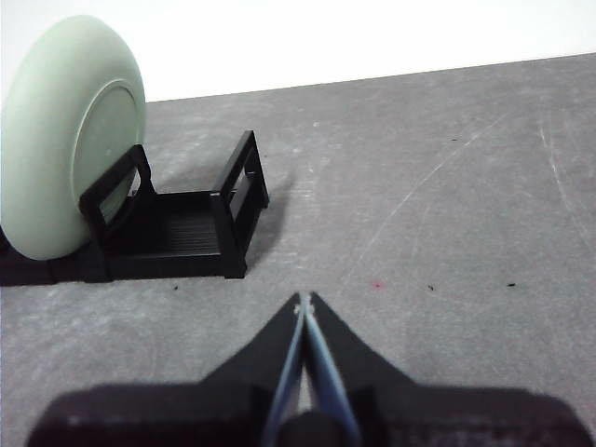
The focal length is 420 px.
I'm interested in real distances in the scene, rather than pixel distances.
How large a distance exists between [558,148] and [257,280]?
0.341 metres

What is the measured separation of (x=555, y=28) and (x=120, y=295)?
74.3cm

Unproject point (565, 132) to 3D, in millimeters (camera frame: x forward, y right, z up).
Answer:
(466, 287, 99)

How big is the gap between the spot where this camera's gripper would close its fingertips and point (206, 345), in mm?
176

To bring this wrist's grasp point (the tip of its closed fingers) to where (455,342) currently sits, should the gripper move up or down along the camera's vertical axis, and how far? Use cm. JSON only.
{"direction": "down", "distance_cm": 4.8}

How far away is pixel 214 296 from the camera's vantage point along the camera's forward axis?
1.069ft

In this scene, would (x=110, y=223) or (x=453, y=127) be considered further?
(x=453, y=127)

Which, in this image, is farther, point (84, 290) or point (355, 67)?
point (355, 67)

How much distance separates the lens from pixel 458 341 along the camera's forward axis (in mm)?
260

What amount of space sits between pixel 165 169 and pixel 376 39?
42.3 centimetres

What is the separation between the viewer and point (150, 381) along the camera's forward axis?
0.874 feet

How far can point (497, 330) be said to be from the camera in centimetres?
26.3

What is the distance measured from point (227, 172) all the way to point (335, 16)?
497 mm

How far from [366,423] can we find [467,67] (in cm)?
75.7

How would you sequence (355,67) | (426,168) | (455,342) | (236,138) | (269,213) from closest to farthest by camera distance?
1. (455,342)
2. (269,213)
3. (426,168)
4. (236,138)
5. (355,67)

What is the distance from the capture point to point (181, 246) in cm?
37.6

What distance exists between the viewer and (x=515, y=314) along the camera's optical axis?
271 millimetres

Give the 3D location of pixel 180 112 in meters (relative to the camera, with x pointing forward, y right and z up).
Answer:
(0.725, -0.216, 0.190)

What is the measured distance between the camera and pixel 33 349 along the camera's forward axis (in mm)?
302

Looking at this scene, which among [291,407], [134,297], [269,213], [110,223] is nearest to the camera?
[291,407]

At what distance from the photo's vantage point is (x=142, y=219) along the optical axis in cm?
41.3

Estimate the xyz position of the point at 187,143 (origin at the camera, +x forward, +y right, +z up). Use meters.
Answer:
(0.602, -0.169, 0.112)

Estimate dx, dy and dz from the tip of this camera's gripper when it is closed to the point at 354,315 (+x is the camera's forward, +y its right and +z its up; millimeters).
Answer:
(156, 34, -39)

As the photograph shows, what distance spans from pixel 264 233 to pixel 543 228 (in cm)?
23.4

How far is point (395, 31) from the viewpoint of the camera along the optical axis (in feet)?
2.306

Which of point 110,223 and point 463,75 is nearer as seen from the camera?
point 110,223

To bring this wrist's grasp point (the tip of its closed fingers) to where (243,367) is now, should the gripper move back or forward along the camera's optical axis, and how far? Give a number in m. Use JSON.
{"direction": "back", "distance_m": 0.050}
